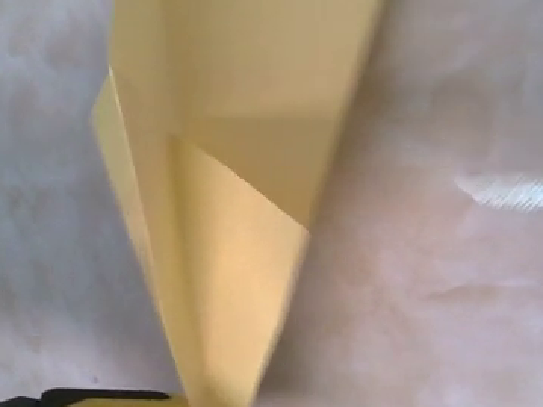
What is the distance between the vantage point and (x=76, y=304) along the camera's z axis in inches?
11.26

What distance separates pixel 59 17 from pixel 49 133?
0.05m

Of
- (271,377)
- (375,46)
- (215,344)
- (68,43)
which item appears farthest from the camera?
(68,43)

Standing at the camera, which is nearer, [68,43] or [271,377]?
[271,377]

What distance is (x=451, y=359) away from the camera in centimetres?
16.8

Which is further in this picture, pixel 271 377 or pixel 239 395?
pixel 271 377

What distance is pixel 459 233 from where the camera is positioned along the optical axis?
0.544ft

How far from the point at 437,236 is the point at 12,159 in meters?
0.23

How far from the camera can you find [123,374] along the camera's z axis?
26.6 cm

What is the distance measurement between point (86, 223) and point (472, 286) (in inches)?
7.15

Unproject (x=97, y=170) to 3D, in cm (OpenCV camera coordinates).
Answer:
(-7.7, -1.5, 27.1)

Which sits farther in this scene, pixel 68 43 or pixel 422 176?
pixel 68 43

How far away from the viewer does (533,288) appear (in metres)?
0.15

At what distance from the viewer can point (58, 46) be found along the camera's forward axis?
285 mm

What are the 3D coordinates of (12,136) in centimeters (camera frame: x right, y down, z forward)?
(-13.3, -3.4, 31.5)

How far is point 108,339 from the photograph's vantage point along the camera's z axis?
0.27 m

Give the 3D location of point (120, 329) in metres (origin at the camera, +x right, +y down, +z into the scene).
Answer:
(-0.067, 0.056, 0.266)

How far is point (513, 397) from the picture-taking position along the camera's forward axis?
157mm

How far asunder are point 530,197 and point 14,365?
0.28m

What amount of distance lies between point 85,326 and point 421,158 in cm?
18.5

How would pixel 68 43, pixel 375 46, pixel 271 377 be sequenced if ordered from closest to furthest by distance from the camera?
pixel 375 46 < pixel 271 377 < pixel 68 43

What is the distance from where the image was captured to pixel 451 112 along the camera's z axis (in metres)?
0.17

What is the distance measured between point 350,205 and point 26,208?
0.632ft
